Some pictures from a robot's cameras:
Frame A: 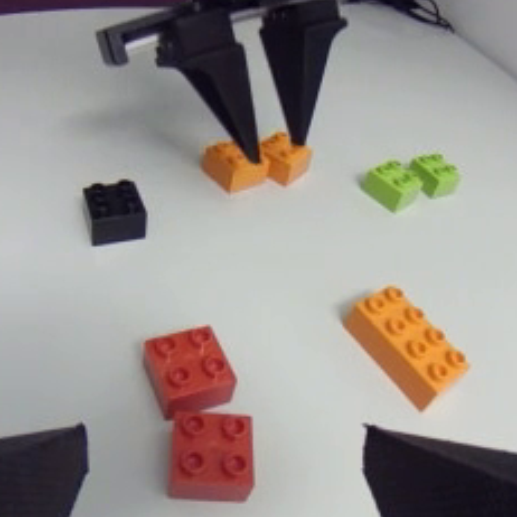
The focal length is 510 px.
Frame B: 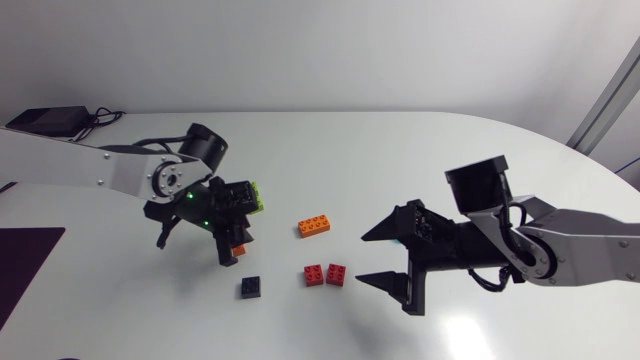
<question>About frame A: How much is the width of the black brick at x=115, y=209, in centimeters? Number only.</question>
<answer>3.1</answer>
